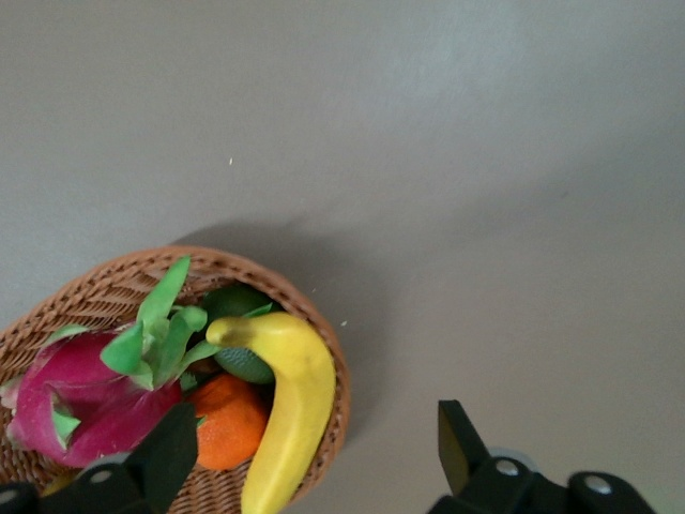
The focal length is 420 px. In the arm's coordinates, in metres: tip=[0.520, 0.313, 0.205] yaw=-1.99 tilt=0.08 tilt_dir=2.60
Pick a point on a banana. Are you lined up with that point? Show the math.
Banana: at (287, 407)
Where the gripper would land: (332, 280)
Offset right in the image: about -0.031 m
Offset up in the image: about -0.066 m
Image right, in the arm's axes = (cos(yaw), sin(yaw)) = (cos(-1.99), sin(-1.99)) = (-0.407, -0.913)
Image up, in the arm's axes = (-sin(yaw), cos(yaw)) = (0.913, -0.407)
Move = offset right * image right + offset up * image up = -0.031 * (-0.407, -0.913) + (-0.066) * (0.913, -0.407) = (-0.048, 0.055) m
New position = tip + move = (0.520, 0.313) + (-0.048, 0.055) = (0.472, 0.368) m
Distance to move = sqrt((-0.048)^2 + 0.055^2) = 0.073 m
Lined up (within 0.02 m)? 0.073 >= 0.02, so no
